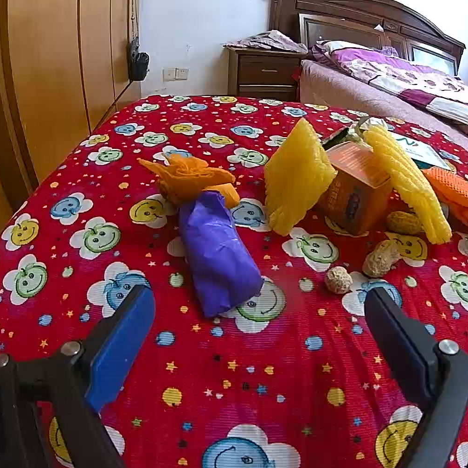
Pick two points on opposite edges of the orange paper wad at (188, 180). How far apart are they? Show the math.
True size ≈ 2.7 cm
Endpoints: (188, 201), (189, 156)
Size in the image = √((189 − 188)² + (201 − 156)²) = 45 px
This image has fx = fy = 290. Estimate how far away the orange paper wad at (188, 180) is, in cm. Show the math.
Distance from the camera = focal length × true size / size in the image = 290 × 2.7 / 45 = 17.4 cm
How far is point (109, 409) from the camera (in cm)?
8.9
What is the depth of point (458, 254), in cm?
18.3
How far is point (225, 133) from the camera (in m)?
0.32
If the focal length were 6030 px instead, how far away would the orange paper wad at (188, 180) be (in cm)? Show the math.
Distance from the camera = focal length × true size / size in the image = 6030 × 2.7 / 45 = 361.8 cm
